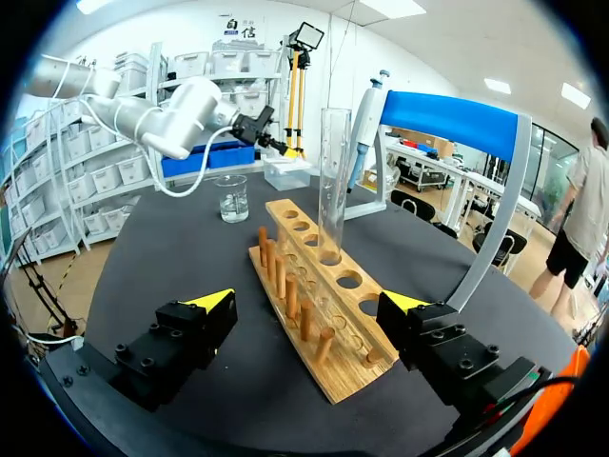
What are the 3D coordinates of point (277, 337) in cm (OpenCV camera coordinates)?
(-3.3, 12.3, 18.8)

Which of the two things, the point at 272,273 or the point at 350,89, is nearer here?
the point at 272,273

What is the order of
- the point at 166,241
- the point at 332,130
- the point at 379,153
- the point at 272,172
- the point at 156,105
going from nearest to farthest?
1. the point at 332,130
2. the point at 166,241
3. the point at 379,153
4. the point at 272,172
5. the point at 156,105

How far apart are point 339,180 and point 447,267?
286 mm

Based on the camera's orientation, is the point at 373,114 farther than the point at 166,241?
No

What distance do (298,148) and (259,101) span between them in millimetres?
666

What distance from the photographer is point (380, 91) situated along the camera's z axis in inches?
10.26

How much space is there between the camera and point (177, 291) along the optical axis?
0.22m

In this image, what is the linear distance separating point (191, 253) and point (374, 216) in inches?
14.82

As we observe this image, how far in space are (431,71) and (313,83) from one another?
3111 mm

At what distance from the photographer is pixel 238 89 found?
1.31 m

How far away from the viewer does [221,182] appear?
37.3cm

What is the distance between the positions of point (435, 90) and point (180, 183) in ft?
16.66

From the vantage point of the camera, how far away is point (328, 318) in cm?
19.8

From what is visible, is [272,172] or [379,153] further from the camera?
[272,172]

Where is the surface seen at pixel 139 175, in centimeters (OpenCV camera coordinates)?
(-151.5, -41.7, 128.6)

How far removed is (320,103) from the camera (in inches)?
89.23

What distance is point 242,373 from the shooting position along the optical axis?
0.477ft

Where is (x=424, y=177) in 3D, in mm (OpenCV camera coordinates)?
(1891, -726, 2820)

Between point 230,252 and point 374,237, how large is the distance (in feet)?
0.84

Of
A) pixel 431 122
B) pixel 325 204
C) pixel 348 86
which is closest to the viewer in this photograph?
pixel 325 204

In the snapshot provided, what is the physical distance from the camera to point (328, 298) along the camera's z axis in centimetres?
22.0

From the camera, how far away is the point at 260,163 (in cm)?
175.2
